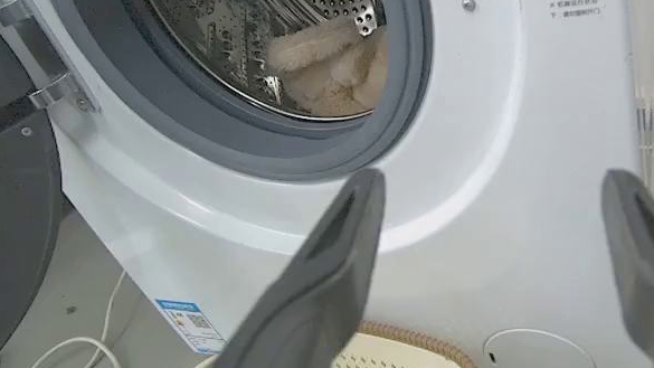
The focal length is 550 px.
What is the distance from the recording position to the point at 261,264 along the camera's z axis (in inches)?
24.11

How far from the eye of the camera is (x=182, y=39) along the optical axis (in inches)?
23.88

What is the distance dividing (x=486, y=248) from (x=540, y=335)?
0.117 meters

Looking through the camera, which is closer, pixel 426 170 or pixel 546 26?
pixel 546 26

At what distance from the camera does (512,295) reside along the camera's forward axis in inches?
18.55

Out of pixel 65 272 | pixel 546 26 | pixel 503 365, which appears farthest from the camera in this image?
pixel 65 272

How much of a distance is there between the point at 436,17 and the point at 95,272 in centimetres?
99.1

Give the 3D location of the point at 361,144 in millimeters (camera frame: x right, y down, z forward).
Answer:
(28, -33, 461)

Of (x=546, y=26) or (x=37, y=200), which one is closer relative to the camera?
(x=546, y=26)

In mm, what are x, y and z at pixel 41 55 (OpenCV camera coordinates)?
(-252, -118, 568)

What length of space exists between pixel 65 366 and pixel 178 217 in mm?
500

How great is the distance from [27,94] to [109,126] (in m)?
0.073

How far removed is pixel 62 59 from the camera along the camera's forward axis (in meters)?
0.566

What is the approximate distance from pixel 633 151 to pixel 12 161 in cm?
51.9

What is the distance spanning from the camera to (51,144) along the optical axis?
1.910 ft

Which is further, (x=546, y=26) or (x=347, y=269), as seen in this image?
(x=546, y=26)

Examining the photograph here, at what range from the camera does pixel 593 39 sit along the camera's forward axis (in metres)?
0.295

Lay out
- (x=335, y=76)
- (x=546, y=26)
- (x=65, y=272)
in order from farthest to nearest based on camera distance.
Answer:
(x=65, y=272)
(x=335, y=76)
(x=546, y=26)

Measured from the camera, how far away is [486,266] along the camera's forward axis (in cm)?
46.0

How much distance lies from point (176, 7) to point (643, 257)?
589mm

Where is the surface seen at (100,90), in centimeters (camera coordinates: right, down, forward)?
(-20.6, -8.9, 57.7)

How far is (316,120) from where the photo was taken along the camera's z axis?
591 mm

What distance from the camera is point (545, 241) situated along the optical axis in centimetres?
41.2
